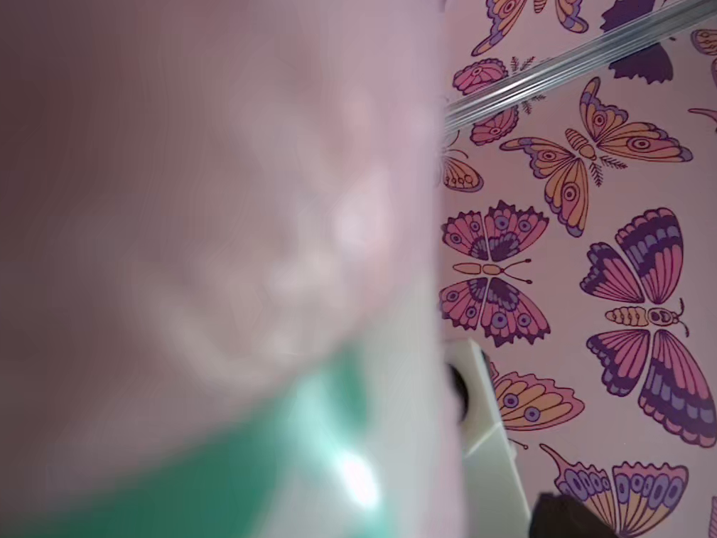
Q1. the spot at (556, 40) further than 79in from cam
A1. no

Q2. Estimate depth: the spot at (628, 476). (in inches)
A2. About 27.1in.

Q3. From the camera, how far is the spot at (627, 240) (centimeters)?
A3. That's 77.9cm.

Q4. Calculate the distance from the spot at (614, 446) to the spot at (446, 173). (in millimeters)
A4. Roughly 485mm.

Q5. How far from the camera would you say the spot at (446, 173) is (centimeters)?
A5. Approximately 90.6cm.

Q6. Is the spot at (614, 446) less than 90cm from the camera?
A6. yes

